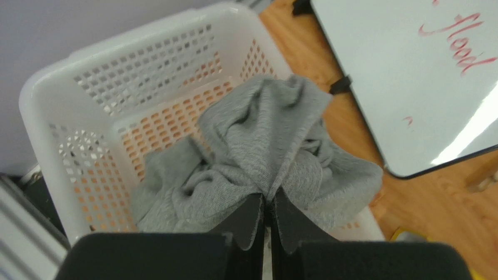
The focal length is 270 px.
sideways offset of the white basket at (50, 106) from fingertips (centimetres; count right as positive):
-22.9
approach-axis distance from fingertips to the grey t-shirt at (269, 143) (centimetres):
1.2
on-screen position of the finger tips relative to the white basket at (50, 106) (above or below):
below
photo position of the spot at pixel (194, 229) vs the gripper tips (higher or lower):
lower
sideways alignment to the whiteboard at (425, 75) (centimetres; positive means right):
+20.4
